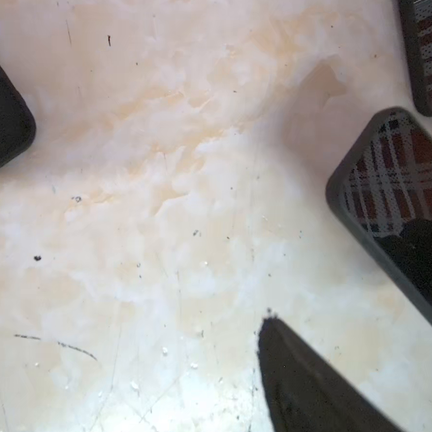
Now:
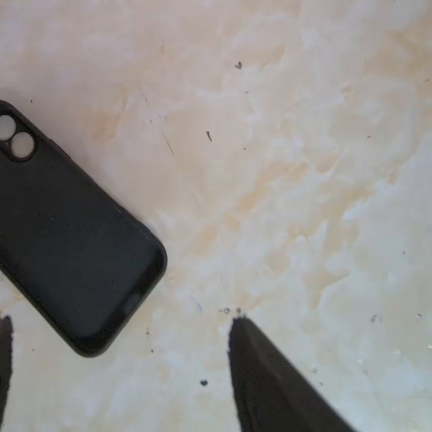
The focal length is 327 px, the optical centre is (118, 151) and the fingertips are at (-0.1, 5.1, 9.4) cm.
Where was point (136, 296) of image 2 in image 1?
out of view
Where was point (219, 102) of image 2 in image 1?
[127, 14]
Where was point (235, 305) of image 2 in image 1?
[87, 196]
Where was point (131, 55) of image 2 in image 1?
out of view
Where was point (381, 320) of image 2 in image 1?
[200, 235]
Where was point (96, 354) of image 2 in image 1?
out of view
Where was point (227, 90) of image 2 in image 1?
[137, 6]
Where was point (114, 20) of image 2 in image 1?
out of view
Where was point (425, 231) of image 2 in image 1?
[251, 176]
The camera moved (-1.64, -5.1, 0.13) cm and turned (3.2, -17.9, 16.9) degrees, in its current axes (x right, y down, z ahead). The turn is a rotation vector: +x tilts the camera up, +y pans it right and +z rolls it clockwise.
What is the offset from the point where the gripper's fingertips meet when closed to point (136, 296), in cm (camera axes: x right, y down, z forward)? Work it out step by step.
Match in image 1: out of view, so can't triangulate
Estimated depth ≈ 19.0 cm
Right of the camera ≈ 1.0 cm
Down from the camera ≈ 7.9 cm
From the fingertips = (right, down, depth) − fingertips = (1.0, 7.9, 19.0) − (-0.1, 5.1, 9.4) = (1.1, 2.8, 9.6) cm
Would closing now pinch that exact spot? no
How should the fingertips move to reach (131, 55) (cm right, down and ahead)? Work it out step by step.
Match in image 1: out of view, so can't triangulate
Estimated depth ≈ 22.3 cm
Right of the camera ≈ 0.9 cm
Down from the camera ≈ -6.1 cm
From the fingertips = (right, down, depth) − fingertips = (0.9, -6.1, 22.3) − (-0.1, 5.1, 9.4) = (1.0, -11.2, 12.9) cm
Would closing now pinch that exact spot? no
